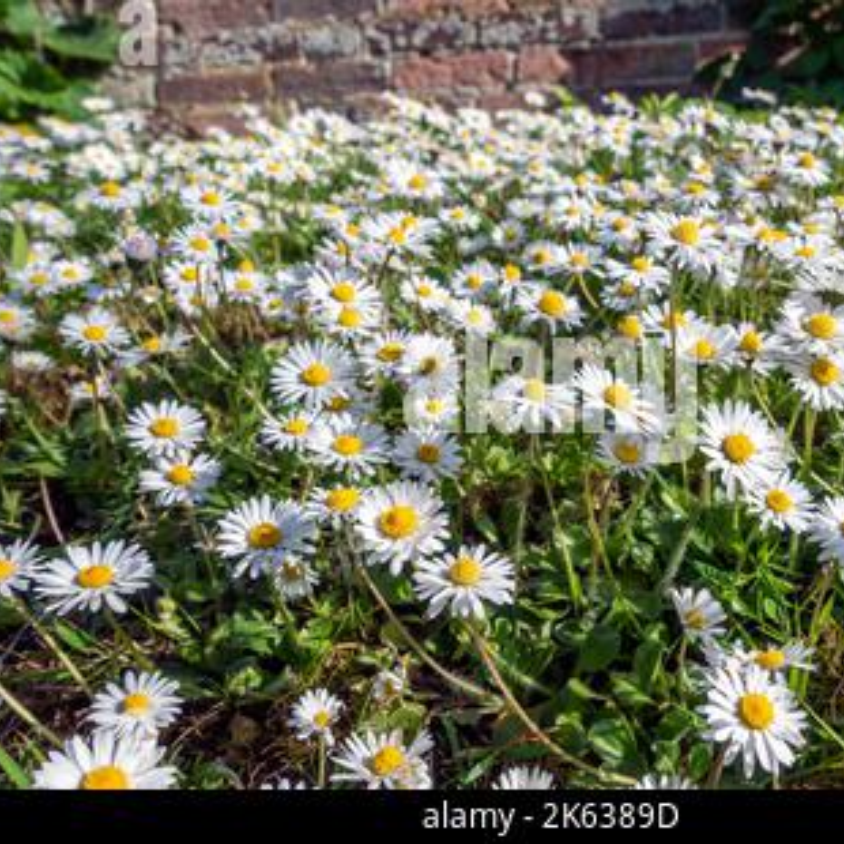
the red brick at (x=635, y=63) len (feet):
0.7
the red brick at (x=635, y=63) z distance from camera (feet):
7.8
